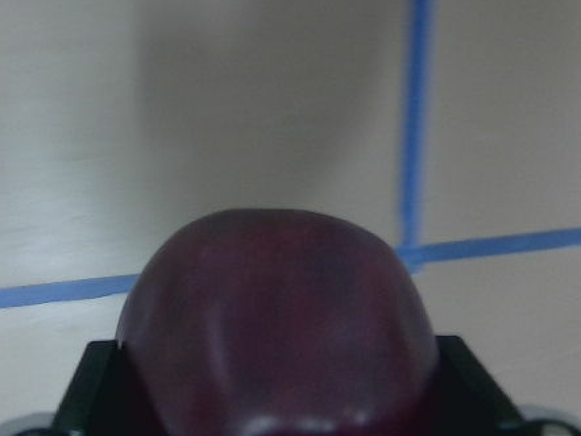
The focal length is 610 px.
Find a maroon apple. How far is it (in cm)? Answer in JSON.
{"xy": [274, 329], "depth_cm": 13.6}
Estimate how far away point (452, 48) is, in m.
0.27
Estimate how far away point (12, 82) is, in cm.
25.2
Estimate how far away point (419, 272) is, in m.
0.30
